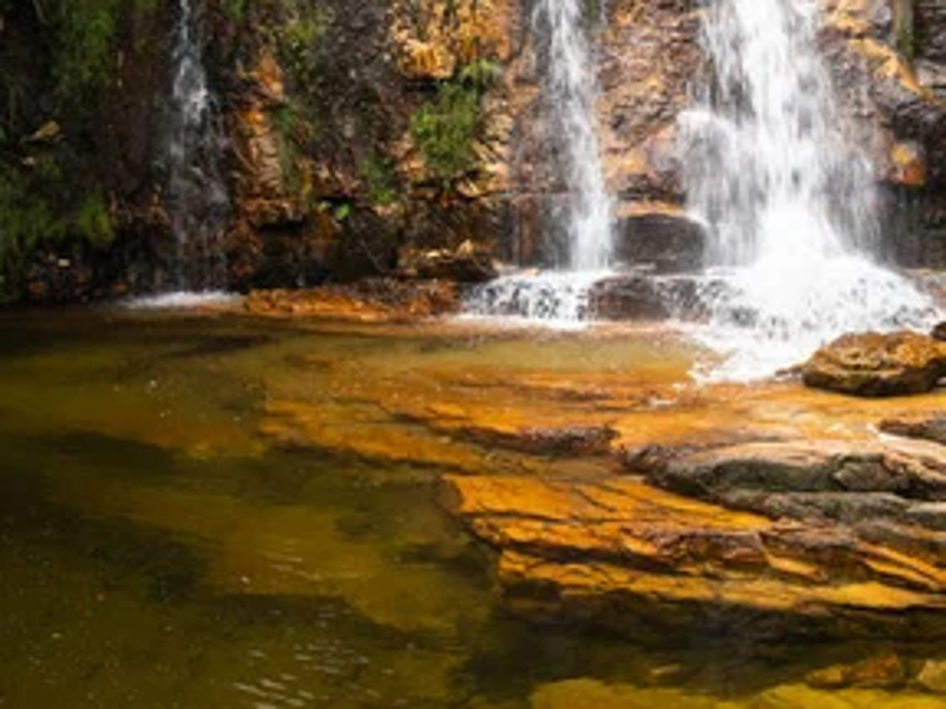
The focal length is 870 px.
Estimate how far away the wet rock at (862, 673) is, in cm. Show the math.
Edge pixels: (808, 674), (907, 671)
True span ≈ 31.2 cm
Span in pixels = √((907 - 808)² + (674 - 671)²) = 99 px
Depth = focal length × true span / span in pixels = 870 × 31.2 / 99 = 274.2 cm
